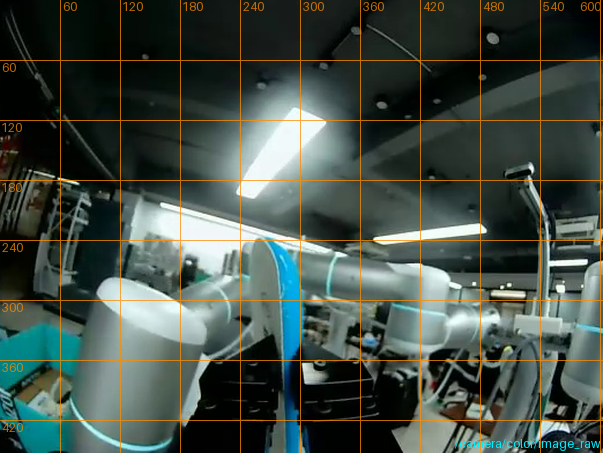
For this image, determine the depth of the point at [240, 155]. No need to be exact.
Its depth is about 3.3 m.
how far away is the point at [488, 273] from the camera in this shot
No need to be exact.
Roughly 4.2 m.
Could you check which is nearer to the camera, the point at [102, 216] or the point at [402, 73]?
the point at [102, 216]
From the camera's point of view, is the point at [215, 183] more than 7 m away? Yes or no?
No.
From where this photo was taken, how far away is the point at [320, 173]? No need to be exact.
About 3.3 m.
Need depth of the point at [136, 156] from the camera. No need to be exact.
Maybe 3.6 m.
